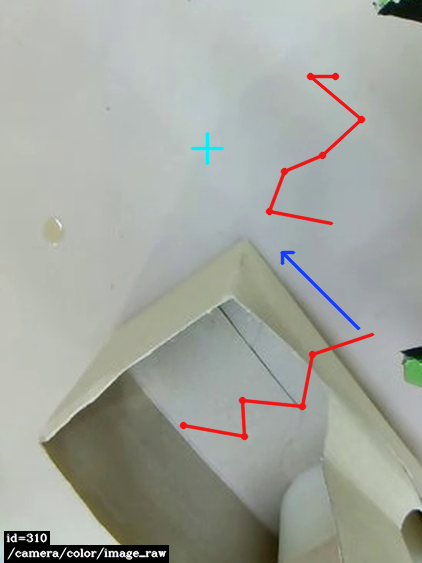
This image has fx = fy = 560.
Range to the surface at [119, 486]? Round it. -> It's roughly 0.20m from the lens.
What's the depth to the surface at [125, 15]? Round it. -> The camera is 0.23m from the surface at [125, 15].
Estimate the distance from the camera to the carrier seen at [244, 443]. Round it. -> It's roughly 0.27m from the lens.
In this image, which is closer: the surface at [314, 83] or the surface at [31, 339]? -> The surface at [314, 83] is closest.
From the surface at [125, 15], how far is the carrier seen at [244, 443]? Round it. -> roughly 0.21m
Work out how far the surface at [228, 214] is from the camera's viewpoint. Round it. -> Estimated at 0.24m.
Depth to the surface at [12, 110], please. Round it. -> The surface at [12, 110] sits about 0.25m away.
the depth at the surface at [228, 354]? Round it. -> Roughly 0.26m from the viewpoint.
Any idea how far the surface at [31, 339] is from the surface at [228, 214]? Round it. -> My estimate is 0.12m.
